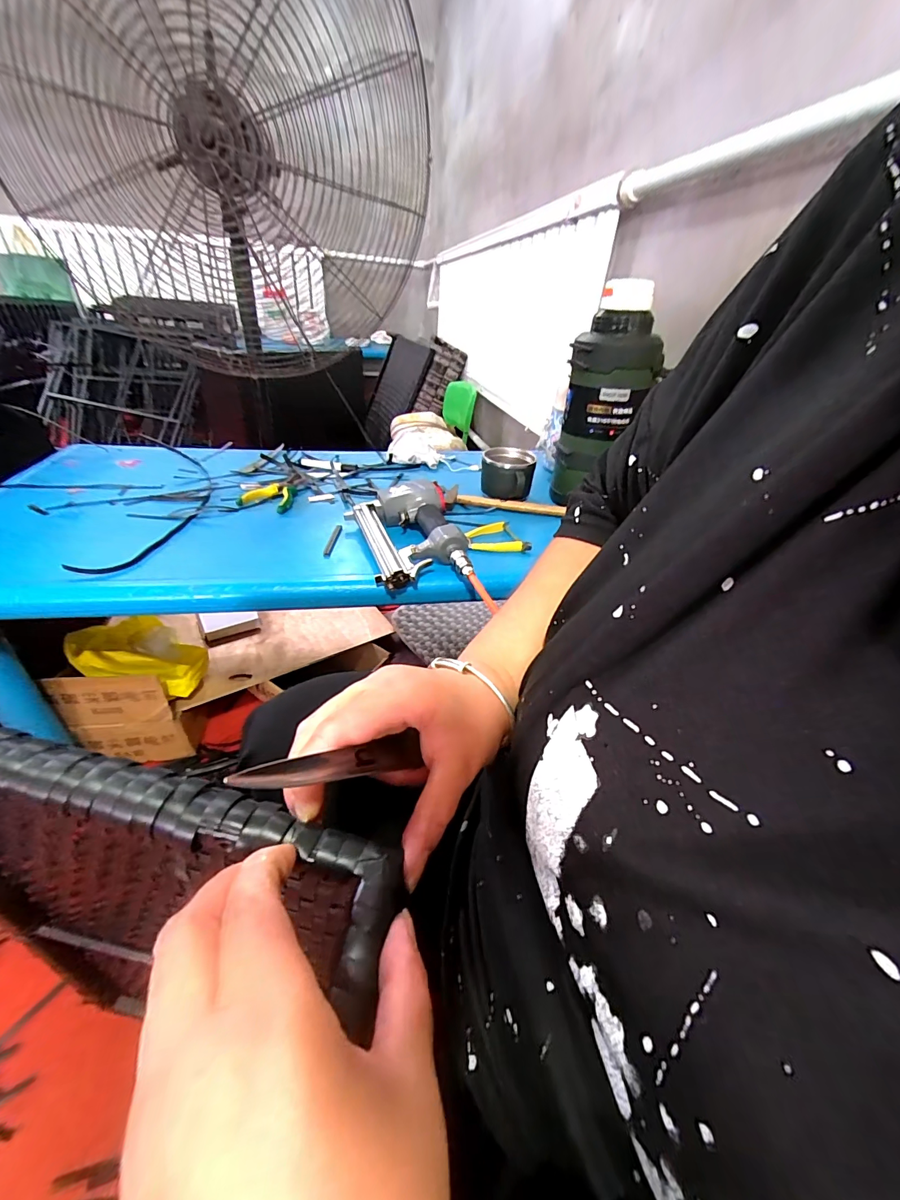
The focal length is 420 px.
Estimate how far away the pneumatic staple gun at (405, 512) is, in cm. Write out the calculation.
Endpoints: (352, 515), (456, 491)
Real span: about 16.1 cm
Span in the image = sqrt((456 - 352)^2 + (515 - 491)^2) = 107 px
Depth = focal length * real span / span in the image = 420 * 16.1 / 107 = 63.2 cm
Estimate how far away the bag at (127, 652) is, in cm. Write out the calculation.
Endpoints: (66, 636), (206, 672)
Real span: about 28.0 cm
Span in the image = sqrt((206 - 66)^2 + (672 - 636)^2) = 145 px
Depth = focal length * real span / span in the image = 420 * 28.0 / 145 = 81.1 cm
